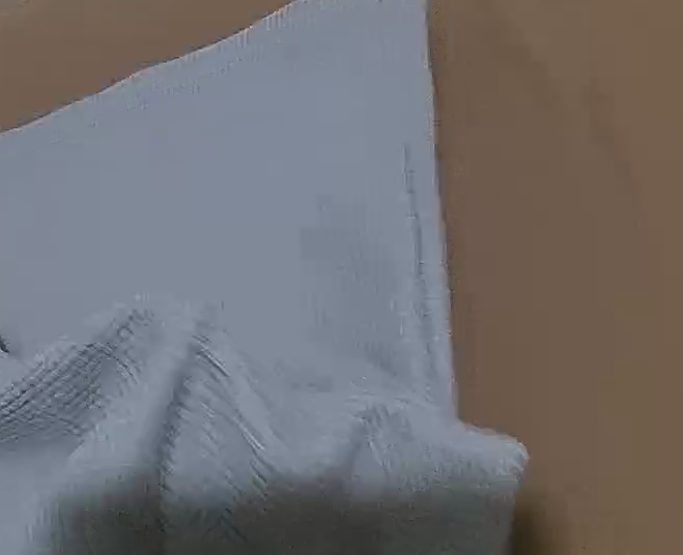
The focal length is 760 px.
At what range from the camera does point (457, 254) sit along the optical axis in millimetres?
206

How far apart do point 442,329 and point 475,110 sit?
8.1 centimetres

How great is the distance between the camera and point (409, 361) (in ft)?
0.619

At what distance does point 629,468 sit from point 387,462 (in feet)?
0.185

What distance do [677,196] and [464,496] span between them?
0.349 feet

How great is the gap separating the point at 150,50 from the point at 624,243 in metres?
0.241

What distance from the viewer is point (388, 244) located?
0.701ft

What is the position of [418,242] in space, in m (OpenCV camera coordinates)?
(0.021, -0.010, 0.211)

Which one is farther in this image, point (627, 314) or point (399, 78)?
point (399, 78)

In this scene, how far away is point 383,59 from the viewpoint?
262 millimetres

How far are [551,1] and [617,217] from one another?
0.100 m

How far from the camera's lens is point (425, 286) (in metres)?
0.201

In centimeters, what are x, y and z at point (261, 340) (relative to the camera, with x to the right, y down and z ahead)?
(-2.2, 1.7, 21.0)

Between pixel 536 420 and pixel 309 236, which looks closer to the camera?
pixel 536 420

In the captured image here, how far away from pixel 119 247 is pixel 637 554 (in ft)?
0.637

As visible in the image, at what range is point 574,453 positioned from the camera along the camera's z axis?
0.161m

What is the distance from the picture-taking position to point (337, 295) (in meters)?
0.211

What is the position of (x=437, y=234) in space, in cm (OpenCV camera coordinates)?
(2.6, -1.2, 20.9)

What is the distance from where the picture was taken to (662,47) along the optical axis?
22.2cm

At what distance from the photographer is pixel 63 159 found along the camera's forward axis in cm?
31.7
